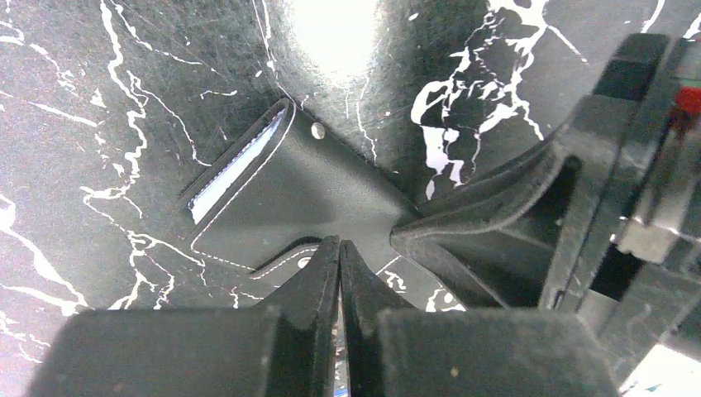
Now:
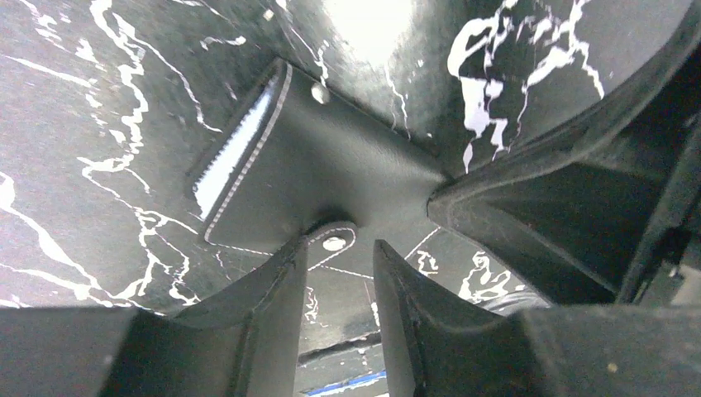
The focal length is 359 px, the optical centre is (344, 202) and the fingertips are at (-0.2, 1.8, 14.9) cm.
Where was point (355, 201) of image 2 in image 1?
[332, 224]
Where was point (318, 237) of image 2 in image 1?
[294, 256]
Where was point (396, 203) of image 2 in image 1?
[366, 229]
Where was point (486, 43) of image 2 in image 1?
[443, 99]
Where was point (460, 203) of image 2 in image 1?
[416, 240]
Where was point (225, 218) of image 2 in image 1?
[215, 230]
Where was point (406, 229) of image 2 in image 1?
[374, 253]
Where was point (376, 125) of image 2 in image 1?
[358, 160]
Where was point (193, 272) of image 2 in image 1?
[177, 290]
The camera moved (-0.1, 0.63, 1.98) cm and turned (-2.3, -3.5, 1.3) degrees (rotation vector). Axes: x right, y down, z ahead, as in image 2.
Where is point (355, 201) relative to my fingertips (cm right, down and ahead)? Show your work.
In image 1: (332, 224)
Lens distortion: small
Corrected for the turn = (332, 224) rotated by (2.3, 3.5, -1.3) degrees = (354, 210)
Parallax in y = 210 - 201 = 9 px, too small to triangulate
Estimated depth: about 14.7 cm
Right of the camera = (x - centre x) * depth / focal length = (355 - 344) * 14.7 / 359 = 0.5 cm
Down from the camera = (y - centre y) * depth / focal length = (201 - 202) * 14.7 / 359 = 0.0 cm
From the fingertips = (right, down, depth) - fingertips = (0.5, 0.0, 14.7) - (-0.2, 1.8, 14.9) = (0.7, -1.8, -0.2) cm
Between the fingers? maybe
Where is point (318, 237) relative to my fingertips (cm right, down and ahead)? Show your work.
In image 1: (294, 256)
Lens distortion: small
Corrected for the turn = (294, 256) rotated by (2.3, 3.5, -1.3) degrees = (317, 242)
Parallax in y = 242 - 237 = 5 px, too small to triangulate
Estimated depth: about 14.8 cm
Right of the camera = (x - centre x) * depth / focal length = (318 - 344) * 14.8 / 359 = -1.1 cm
Down from the camera = (y - centre y) * depth / focal length = (237 - 202) * 14.8 / 359 = 1.4 cm
From the fingertips = (right, down, depth) - fingertips = (-1.1, 1.4, 14.8) - (-0.2, 1.8, 14.9) = (-0.9, -0.4, -0.1) cm
Between the fingers? yes
